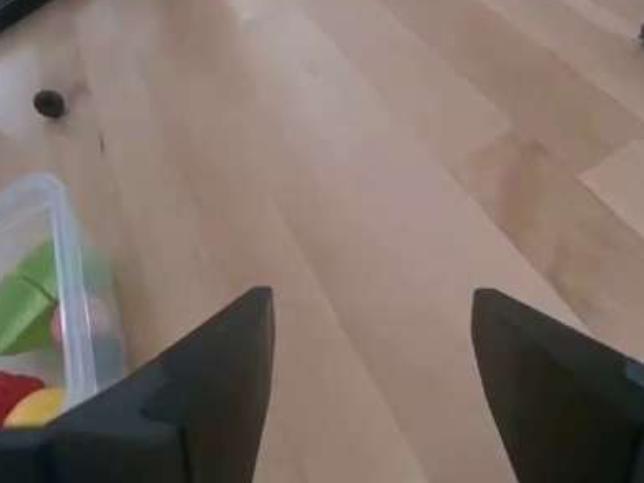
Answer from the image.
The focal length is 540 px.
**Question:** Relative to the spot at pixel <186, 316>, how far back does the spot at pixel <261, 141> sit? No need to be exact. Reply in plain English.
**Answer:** Roughly 5 centimetres.

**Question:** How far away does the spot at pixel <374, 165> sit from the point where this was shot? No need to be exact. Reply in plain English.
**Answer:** 32 centimetres from the camera.

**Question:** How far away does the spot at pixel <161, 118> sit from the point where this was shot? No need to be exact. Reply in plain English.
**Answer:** Depth: 42 centimetres.

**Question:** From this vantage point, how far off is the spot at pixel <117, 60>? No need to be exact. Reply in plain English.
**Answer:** Somewhere near 49 centimetres.

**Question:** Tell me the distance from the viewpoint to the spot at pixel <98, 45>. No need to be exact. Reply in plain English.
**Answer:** 52 centimetres or so.

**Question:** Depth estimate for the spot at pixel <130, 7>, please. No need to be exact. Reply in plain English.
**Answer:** 54 centimetres, roughly.

